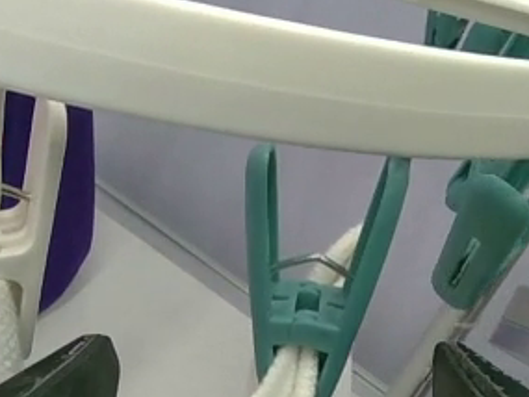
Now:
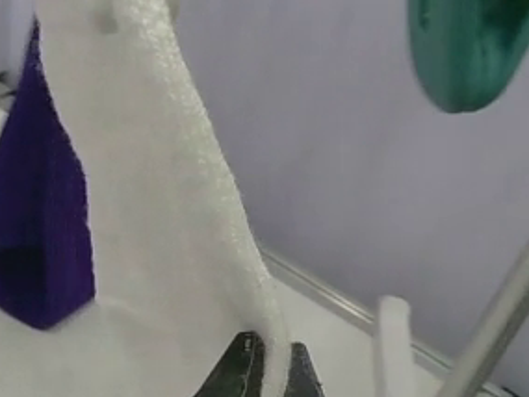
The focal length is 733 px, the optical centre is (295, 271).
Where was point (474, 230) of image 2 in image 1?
[415, 271]
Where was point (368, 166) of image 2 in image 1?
[319, 202]
